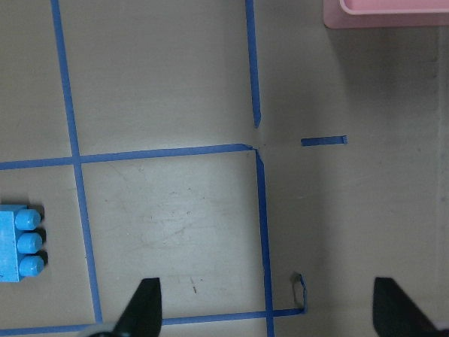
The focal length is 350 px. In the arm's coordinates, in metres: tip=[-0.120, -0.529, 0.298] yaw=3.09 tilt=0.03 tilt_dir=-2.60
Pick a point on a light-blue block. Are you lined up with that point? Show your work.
Light-blue block: pixel (19, 244)
Where the gripper would land: (248, 178)
Gap right in the image: about -0.297 m
Gap up in the image: about -0.073 m
Image right, in the arm's axes = (cos(yaw), sin(yaw)) = (cos(3.09), sin(3.09)) = (-0.999, 0.052)
Image up, in the arm's axes = (-sin(yaw), cos(yaw)) = (-0.052, -0.999)
Move = gap right * image right + gap up * image up = -0.297 * (-0.999, 0.052) + (-0.073) * (-0.052, -0.999) = (0.300, 0.057) m
Goal = tip + move = (-0.120, -0.529) + (0.300, 0.057) = (0.180, -0.472) m
Length of the move = sqrt(0.300^2 + 0.057^2) = 0.305 m
Lined up (within 0.02 m)? 0.305 >= 0.02, so no
